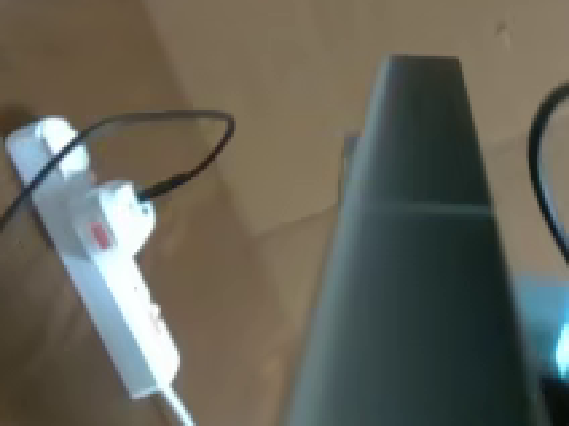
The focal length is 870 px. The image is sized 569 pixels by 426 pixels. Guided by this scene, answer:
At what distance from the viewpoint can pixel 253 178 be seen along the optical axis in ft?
3.438

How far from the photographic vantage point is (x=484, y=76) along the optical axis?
962 millimetres

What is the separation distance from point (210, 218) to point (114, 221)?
14.30 inches

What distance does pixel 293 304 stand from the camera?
107.9 centimetres

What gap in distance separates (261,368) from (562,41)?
1.579ft

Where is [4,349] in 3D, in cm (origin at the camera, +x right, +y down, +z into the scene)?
(-15.9, 7.8, 52.0)

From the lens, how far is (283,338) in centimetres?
103.3

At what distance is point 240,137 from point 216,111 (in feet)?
0.138

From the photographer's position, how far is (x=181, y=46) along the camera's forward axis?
3.367 ft

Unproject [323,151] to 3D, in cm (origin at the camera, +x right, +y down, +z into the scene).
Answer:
(4.8, -7.3, 102.3)

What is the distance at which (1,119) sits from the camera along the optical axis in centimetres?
61.8

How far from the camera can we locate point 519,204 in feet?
3.247

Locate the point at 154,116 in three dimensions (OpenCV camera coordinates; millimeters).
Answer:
(-131, -100, 912)

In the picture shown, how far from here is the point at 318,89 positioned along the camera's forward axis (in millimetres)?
1006

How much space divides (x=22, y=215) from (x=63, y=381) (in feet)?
0.373

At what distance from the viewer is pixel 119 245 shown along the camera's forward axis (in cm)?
60.0
